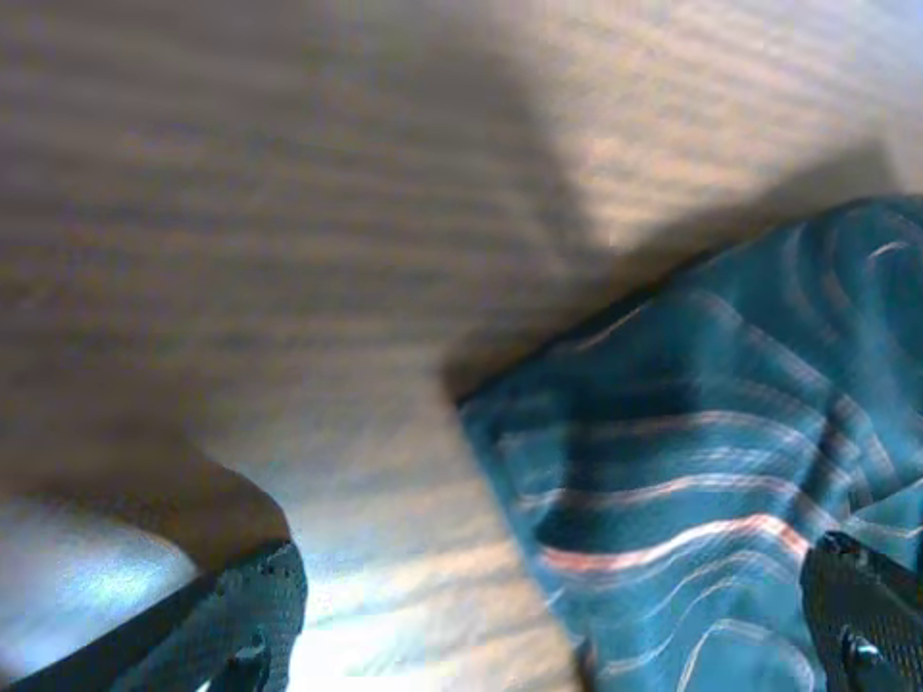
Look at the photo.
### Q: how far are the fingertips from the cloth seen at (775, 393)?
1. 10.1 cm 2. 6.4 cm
2.

